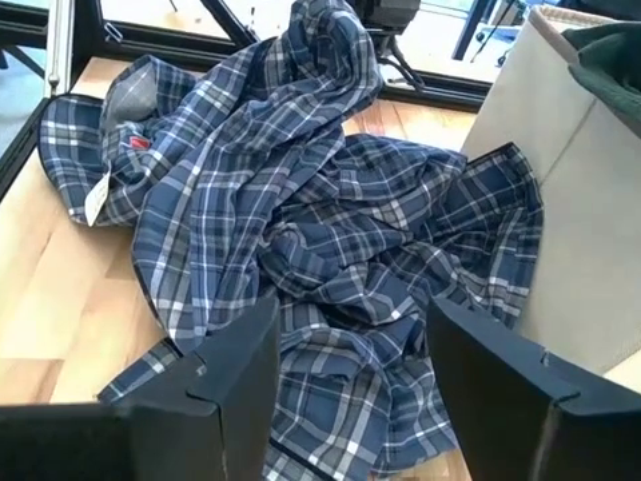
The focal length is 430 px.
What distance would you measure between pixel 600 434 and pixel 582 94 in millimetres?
327

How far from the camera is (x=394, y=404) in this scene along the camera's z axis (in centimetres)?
30.0

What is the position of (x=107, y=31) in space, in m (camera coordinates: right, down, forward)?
(-0.286, -0.280, 0.575)

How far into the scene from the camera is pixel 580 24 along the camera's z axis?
377 mm

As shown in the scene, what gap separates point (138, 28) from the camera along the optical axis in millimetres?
613

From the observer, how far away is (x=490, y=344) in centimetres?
7.8

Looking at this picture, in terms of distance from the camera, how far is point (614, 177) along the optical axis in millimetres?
274

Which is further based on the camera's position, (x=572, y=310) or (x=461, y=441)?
(x=572, y=310)

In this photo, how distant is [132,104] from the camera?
1.353 ft

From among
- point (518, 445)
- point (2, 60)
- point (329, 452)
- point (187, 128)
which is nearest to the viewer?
point (518, 445)

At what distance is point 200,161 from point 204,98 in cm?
9.1

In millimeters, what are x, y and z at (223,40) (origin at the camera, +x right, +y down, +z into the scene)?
(-141, -290, 626)

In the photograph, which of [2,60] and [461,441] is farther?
[2,60]

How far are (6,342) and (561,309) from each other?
394 mm

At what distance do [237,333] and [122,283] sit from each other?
30.6cm

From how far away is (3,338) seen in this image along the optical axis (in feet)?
0.987

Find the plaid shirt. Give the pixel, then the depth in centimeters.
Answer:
[302,229], 33.7 centimeters

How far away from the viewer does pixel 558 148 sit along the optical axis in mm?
325
